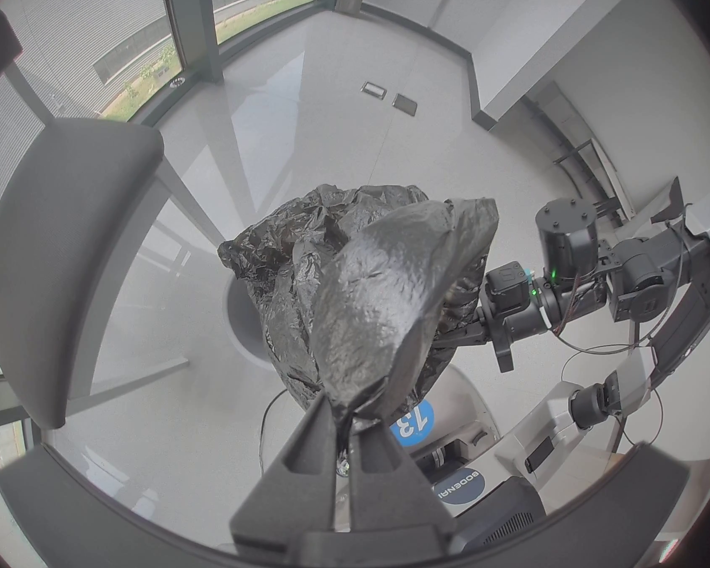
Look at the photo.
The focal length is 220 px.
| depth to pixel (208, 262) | 536 millimeters |
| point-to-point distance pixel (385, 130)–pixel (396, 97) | 308 millimeters |
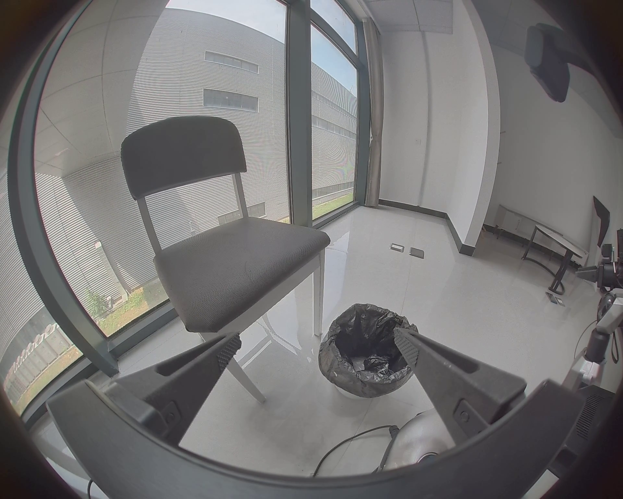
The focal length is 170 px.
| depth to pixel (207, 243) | 398 millimeters |
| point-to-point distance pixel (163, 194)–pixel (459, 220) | 2411 millimeters |
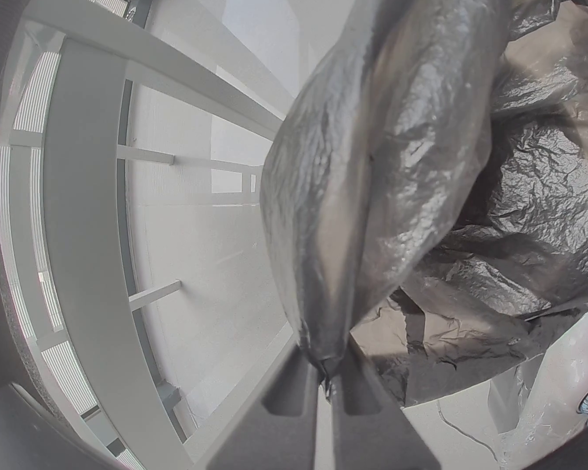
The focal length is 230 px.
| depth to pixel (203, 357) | 632 millimeters |
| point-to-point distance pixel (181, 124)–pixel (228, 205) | 261 millimeters |
